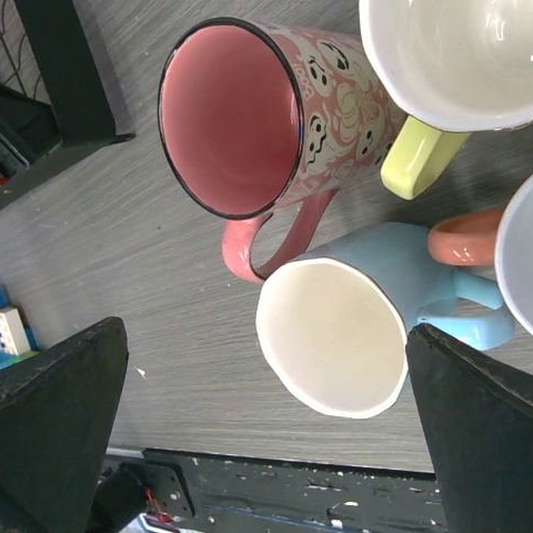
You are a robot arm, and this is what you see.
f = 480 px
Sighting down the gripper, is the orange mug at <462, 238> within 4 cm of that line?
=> no
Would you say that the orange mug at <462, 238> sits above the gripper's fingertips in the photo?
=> yes
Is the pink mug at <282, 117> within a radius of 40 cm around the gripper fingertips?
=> yes
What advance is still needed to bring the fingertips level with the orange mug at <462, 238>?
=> 6.1 cm
